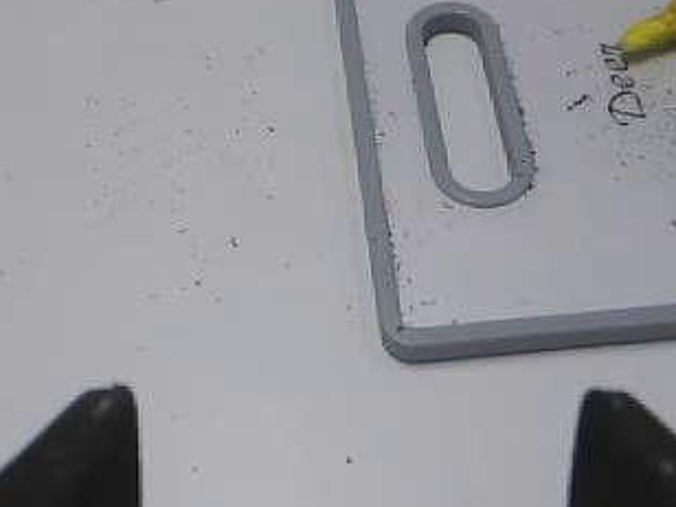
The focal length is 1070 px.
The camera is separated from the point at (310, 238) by 16.1 inches.
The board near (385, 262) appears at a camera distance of 15.6 inches.
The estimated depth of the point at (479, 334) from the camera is 14.8 inches.
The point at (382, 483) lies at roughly 14.0 inches from the camera.
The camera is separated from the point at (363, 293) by 15.6 inches.
